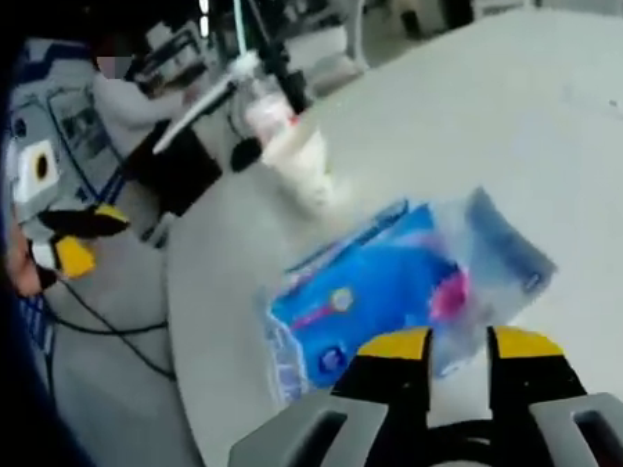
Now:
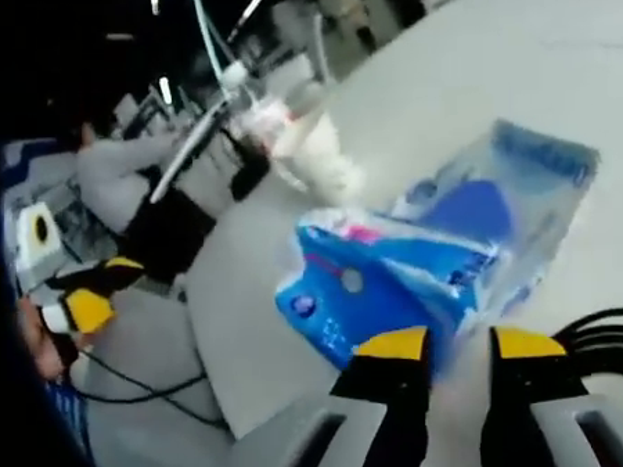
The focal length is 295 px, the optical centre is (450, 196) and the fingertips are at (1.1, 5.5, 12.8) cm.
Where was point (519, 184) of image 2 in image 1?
[473, 267]
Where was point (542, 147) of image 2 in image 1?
[504, 237]
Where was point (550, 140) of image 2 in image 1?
[514, 233]
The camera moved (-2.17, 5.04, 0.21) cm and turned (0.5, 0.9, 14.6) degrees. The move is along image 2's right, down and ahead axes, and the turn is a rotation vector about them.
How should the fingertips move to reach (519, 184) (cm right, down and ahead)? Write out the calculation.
Same point in image 1: (473, 267)
Lens distortion: small
With the camera's turn undone = (473, 267) rotated by (-0.5, -0.9, -14.6) degrees = (486, 262)
Shift in y = 262 - 184 = 78 px
Pixels from centre = 262 - 196 = 66 px
Depth = (focal length * move down - pixels from centre * move ahead) / shift = (295 * 5.04 - 66 * 0.21) / 78 = (1486.8 - 13.86) / 78 = 1472.94 / 78 = 18.9 cm
Right of the camera ≈ 4.6 cm
Down from the camera ≈ -0.8 cm
From the fingertips = (right, down, depth) - fingertips = (4.6, -0.8, 18.9) - (1.1, 5.5, 12.8) = (3.5, -6.3, 6.1) cm
Between the fingers? no
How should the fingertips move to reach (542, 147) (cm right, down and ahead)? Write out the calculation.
Same point in image 1: (504, 237)
Lens distortion: small
With the camera's turn undone = (504, 237) rotated by (-0.5, -0.9, -14.6) degrees = (508, 225)
Shift in y = 225 - 147 = 78 px
Pixels from centre = 225 - 196 = 29 px
Depth = (focal length * move down - pixels from centre * move ahead) / shift = (295 * 5.04 - 29 * 0.21) / 78 = (1486.8 - 6.09) / 78 = 1480.71 / 78 = 19.0 cm
Right of the camera ≈ 6.2 cm
Down from the camera ≈ -3.3 cm
From the fingertips = (right, down, depth) - fingertips = (6.2, -3.3, 19.0) - (1.1, 5.5, 12.8) = (5.1, -8.8, 6.2) cm
Between the fingers? no
